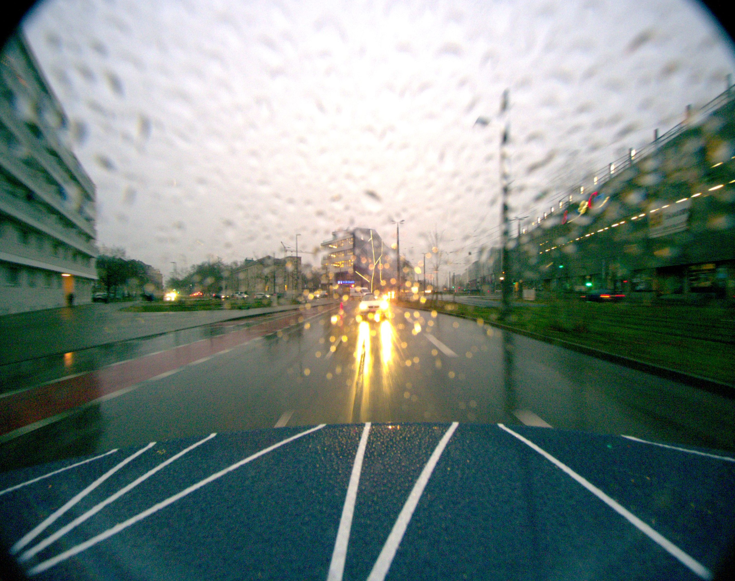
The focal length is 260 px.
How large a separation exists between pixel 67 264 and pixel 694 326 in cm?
4987

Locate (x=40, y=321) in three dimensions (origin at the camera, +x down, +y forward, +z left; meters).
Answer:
(1.64, 14.88, 18.96)

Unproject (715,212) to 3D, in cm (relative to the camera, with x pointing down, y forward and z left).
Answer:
(-944, 2999, -4022)

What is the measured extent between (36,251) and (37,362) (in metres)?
23.8

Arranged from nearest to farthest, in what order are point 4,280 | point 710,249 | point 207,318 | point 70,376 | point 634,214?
point 70,376
point 207,318
point 4,280
point 710,249
point 634,214

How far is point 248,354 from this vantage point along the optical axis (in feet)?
24.3

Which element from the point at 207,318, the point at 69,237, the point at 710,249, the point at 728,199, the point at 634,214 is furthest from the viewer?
the point at 634,214

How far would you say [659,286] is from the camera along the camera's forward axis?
39.1m

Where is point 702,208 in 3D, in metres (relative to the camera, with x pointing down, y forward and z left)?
(-10.36, 31.59, -40.79)

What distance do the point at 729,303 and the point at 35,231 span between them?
2442 inches

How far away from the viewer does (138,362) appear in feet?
22.4

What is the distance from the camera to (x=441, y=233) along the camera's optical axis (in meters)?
19.5

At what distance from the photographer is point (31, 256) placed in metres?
20.7

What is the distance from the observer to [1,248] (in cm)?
1688

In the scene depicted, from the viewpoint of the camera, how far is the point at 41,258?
22.2 meters

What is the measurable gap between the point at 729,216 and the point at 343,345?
46724 mm

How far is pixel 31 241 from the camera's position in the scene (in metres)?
20.9

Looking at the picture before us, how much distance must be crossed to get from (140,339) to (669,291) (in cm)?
6138

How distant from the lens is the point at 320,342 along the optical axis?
28.7ft

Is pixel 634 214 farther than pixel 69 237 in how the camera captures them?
Yes

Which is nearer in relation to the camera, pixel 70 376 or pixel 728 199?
pixel 70 376

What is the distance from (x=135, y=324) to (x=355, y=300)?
41.4 metres
